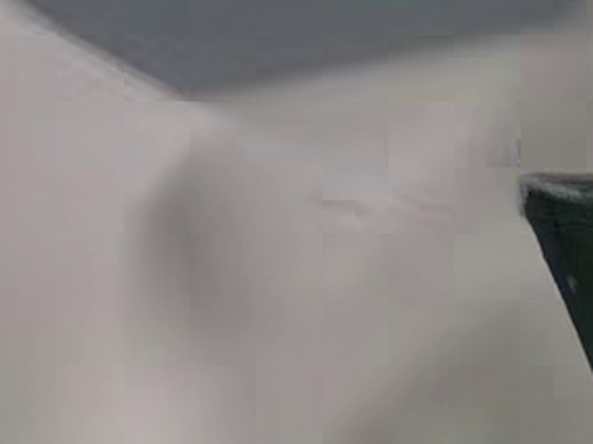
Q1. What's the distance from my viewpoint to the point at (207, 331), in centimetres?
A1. About 12.8cm.

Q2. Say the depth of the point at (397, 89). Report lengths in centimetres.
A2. About 12.4cm.

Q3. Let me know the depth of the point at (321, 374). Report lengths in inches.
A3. About 4.7in.

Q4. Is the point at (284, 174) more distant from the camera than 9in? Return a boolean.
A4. False

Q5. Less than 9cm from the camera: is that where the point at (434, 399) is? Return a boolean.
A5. False

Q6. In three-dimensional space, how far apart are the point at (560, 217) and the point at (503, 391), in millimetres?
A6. About 25mm.

